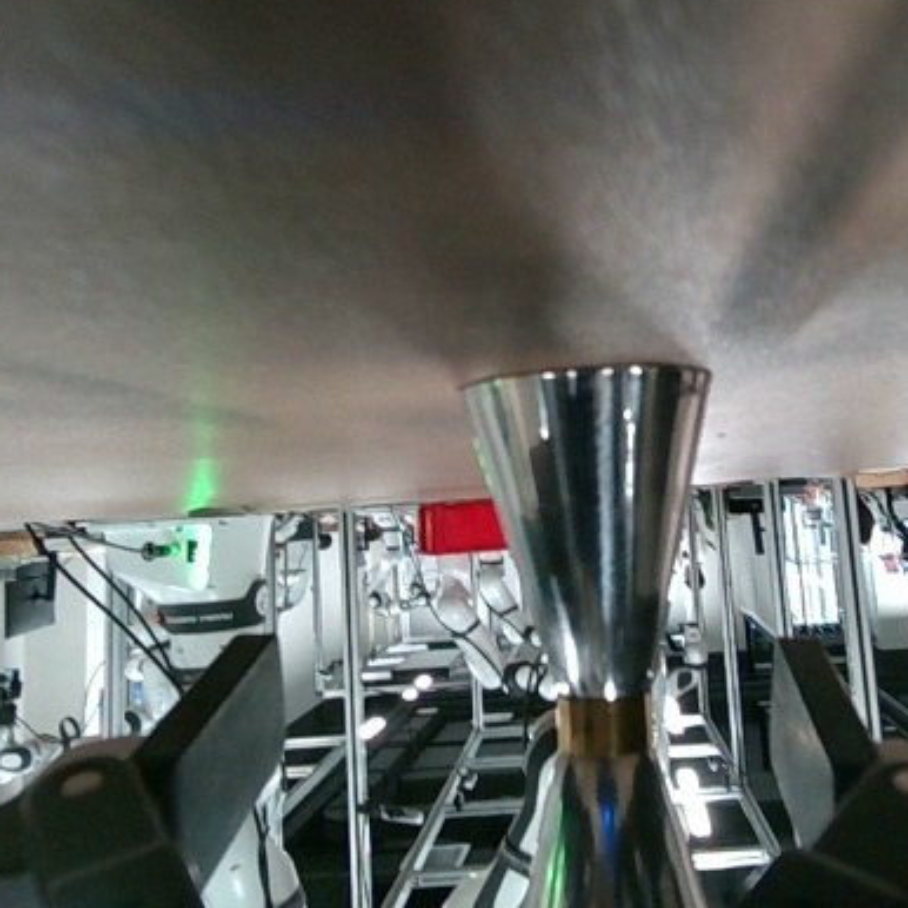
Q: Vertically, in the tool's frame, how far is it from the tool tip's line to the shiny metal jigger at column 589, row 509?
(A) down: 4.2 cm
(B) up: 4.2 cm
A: (B)
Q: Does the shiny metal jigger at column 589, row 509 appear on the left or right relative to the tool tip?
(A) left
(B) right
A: (B)
